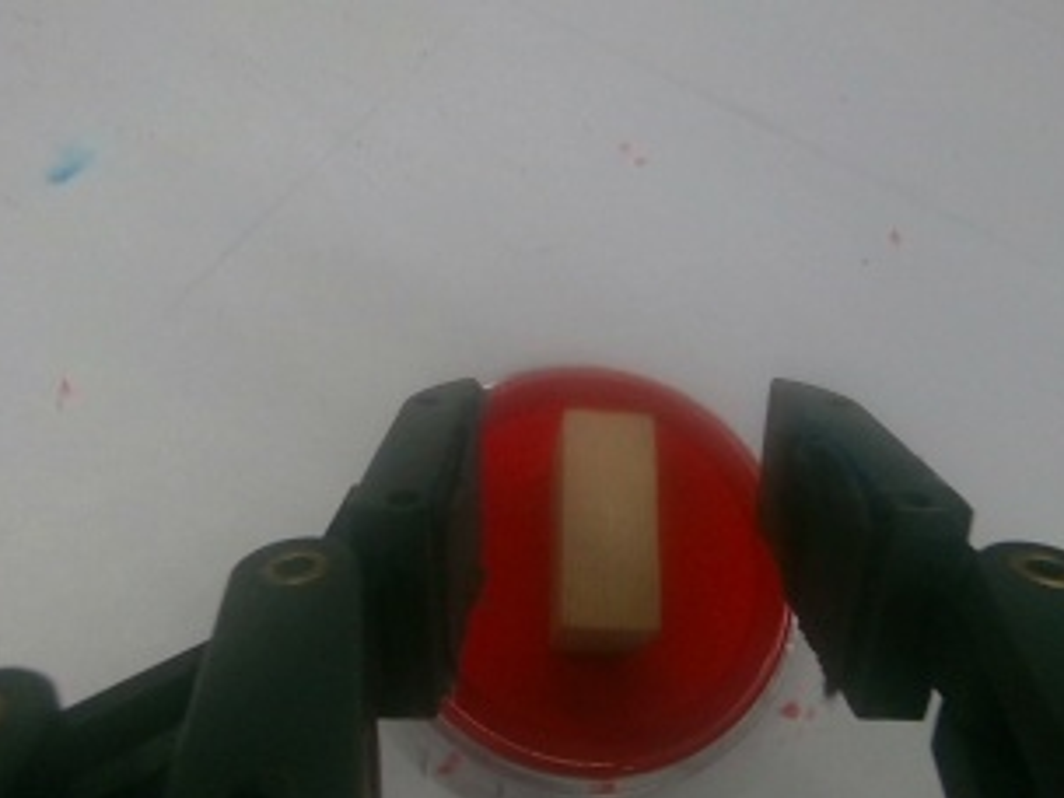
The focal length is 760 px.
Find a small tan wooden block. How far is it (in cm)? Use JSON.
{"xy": [607, 533], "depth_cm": 11.5}
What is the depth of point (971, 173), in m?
0.218
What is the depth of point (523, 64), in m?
0.213
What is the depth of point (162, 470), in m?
0.151
